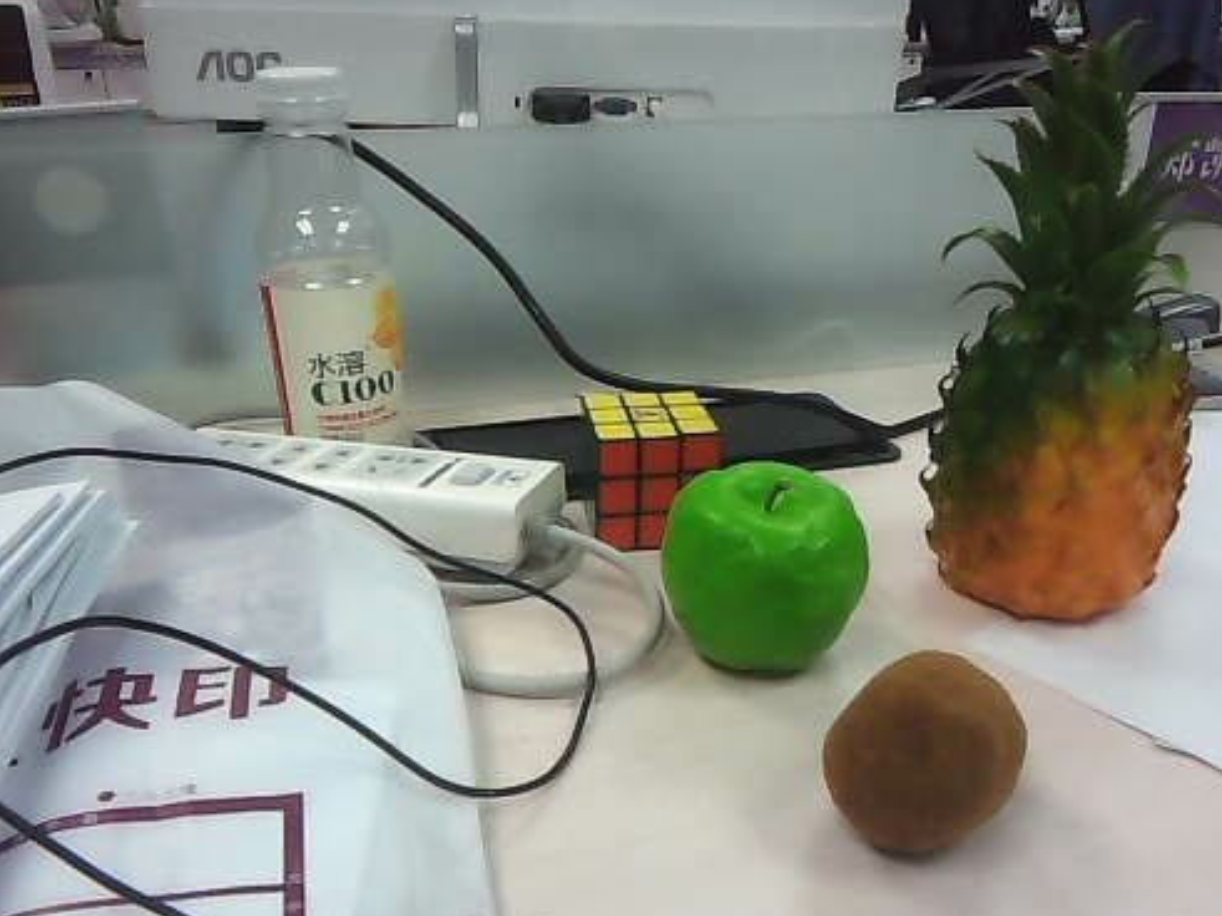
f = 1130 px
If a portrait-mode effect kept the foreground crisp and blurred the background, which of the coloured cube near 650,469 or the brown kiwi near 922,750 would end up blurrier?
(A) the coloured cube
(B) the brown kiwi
A
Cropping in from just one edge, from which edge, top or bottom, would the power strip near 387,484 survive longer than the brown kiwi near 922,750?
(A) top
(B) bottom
B
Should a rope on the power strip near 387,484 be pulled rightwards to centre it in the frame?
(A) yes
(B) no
A
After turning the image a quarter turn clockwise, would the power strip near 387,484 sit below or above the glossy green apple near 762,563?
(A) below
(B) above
B
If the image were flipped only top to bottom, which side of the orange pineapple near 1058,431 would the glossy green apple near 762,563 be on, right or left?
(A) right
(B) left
B
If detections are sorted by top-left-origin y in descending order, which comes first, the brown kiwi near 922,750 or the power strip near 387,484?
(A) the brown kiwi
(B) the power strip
A
